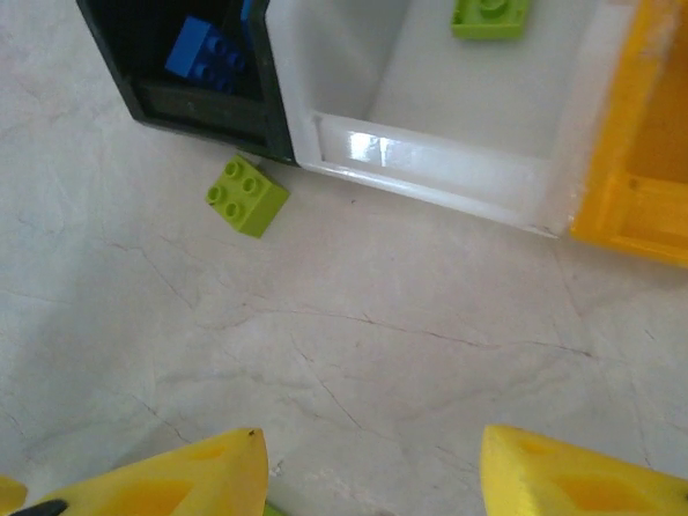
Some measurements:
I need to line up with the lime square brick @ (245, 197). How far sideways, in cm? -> left by 6.5 cm
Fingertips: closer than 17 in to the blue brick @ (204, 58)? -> yes
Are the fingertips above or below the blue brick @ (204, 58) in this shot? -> below
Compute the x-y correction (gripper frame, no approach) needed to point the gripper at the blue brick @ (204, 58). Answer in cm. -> left by 9.1 cm, up by 7.2 cm
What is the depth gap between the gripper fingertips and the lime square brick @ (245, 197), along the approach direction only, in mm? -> 164 mm
